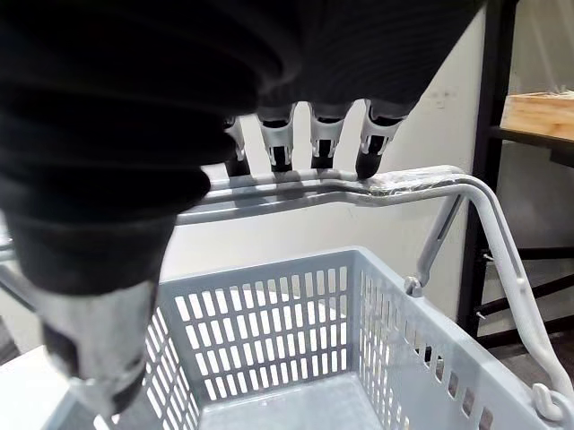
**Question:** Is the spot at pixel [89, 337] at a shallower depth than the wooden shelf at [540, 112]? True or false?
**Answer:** true

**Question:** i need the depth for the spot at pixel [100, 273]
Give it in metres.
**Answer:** around 0.061 metres

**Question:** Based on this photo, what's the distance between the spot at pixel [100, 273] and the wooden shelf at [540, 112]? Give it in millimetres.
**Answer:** around 743 millimetres

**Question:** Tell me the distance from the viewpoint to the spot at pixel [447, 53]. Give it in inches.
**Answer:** around 2.6 inches

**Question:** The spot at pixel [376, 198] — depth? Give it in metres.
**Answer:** around 0.125 metres

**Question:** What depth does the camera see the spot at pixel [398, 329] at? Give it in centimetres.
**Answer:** around 23.5 centimetres

